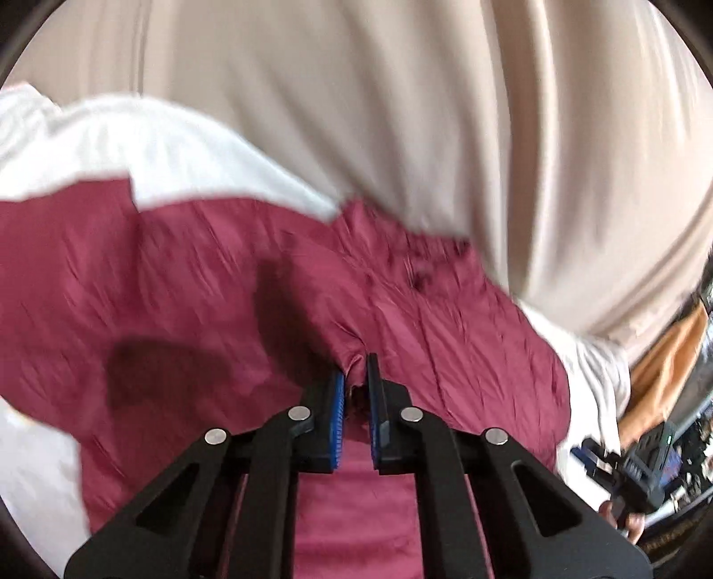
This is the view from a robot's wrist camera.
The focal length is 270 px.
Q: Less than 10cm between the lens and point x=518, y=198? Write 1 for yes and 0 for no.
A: 0
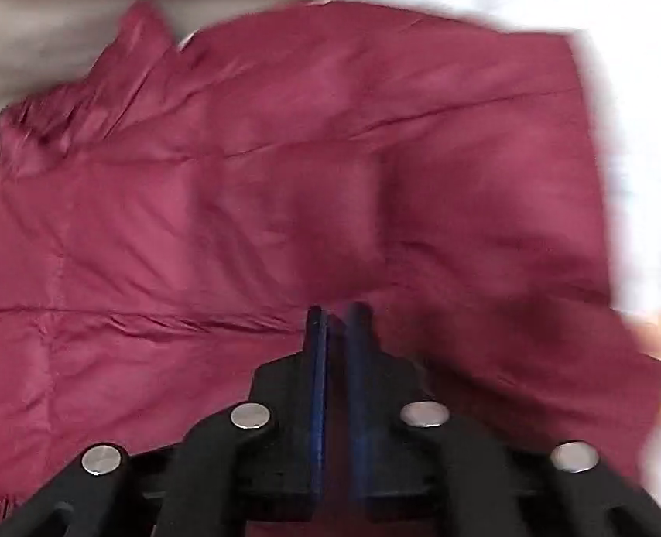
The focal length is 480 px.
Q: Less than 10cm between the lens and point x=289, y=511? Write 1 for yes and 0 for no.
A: 1
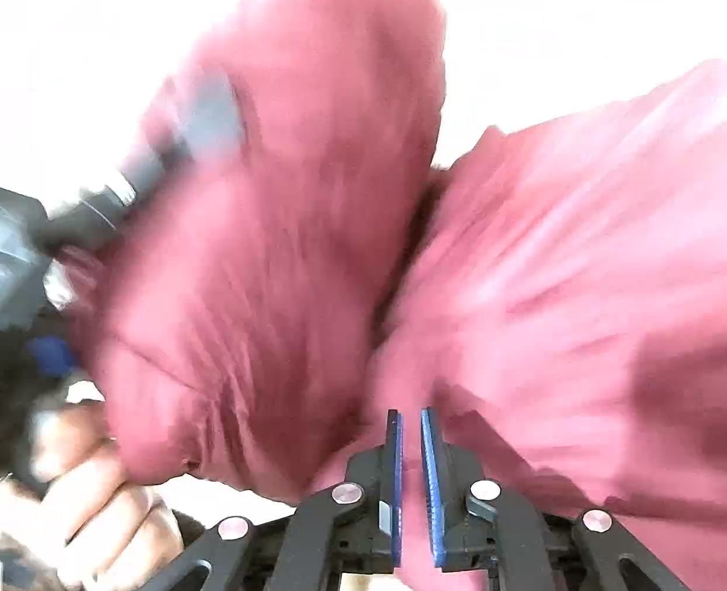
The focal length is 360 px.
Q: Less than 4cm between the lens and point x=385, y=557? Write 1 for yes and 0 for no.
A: 0
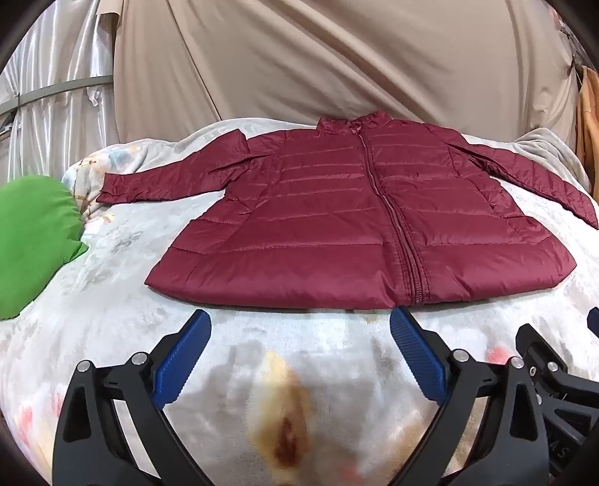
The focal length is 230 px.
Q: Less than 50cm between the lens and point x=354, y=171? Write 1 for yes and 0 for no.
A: 1
